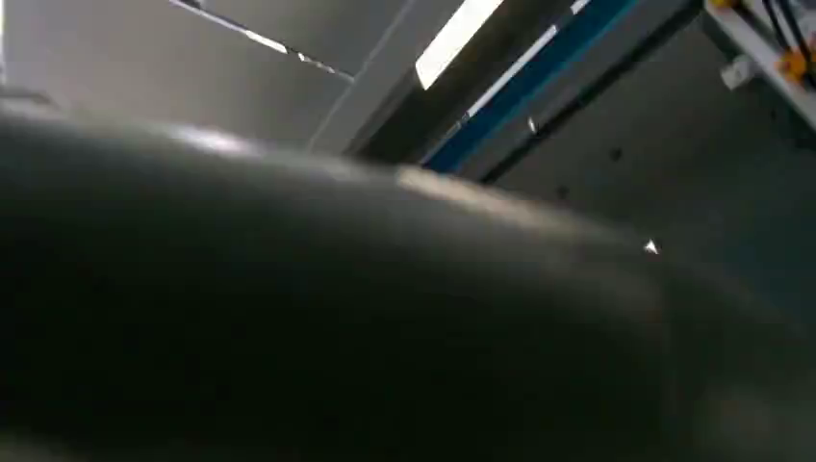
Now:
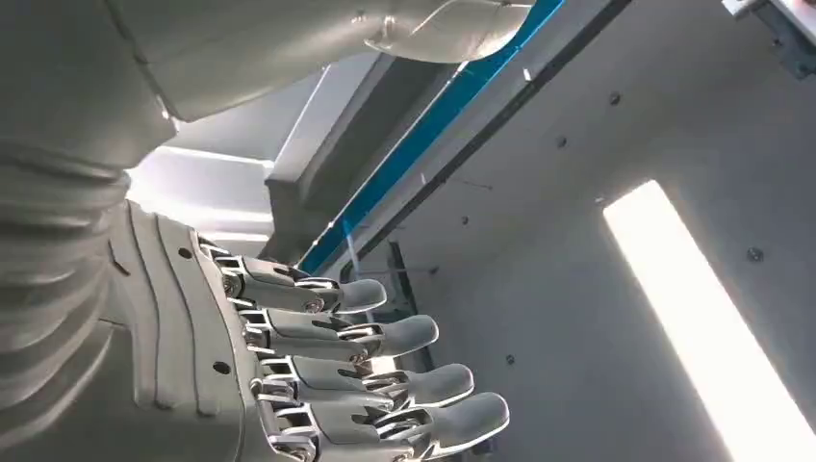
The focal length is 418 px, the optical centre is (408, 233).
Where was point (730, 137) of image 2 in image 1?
[727, 201]
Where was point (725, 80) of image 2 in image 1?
[723, 146]
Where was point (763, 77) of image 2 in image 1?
[759, 147]
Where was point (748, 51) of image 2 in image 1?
[745, 121]
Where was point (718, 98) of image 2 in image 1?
[716, 163]
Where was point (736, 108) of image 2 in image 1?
[733, 174]
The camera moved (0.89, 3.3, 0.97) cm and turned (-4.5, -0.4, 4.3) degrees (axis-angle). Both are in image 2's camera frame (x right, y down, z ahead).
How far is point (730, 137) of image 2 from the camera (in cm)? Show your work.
Match in image 1: (727, 201)
Lens distortion: small
Corrected for the turn = (727, 201) rotated by (4.5, 0.4, -4.3) degrees = (731, 143)
Parallax in y = 143 − 137 = 6 px, too small to triangulate
Depth ≈ 202.9 cm
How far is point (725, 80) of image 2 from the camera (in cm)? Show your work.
Match in image 1: (723, 146)
Lens distortion: small
Corrected for the turn = (723, 146) rotated by (4.5, 0.4, -4.3) degrees = (726, 86)
Parallax in y = 86 − 80 = 6 px, too small to triangulate
Depth ≈ 206.3 cm
